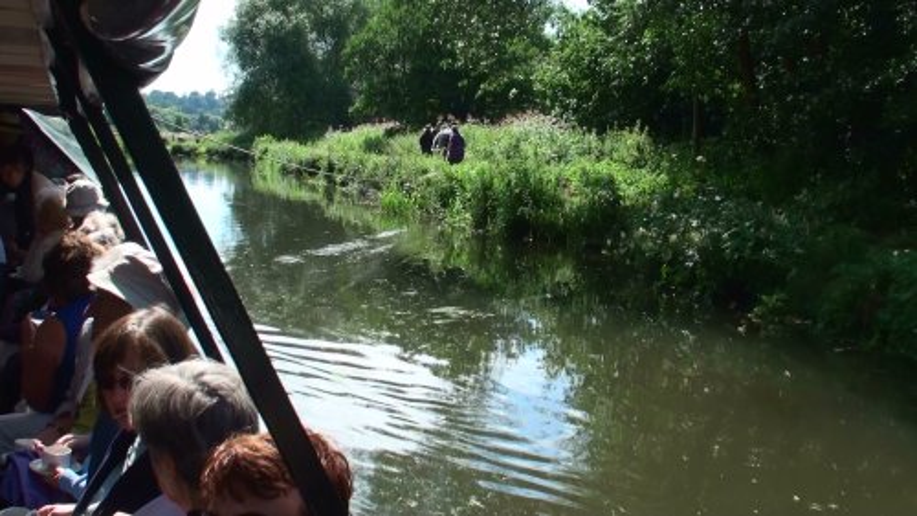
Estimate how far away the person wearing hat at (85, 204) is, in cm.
576.2
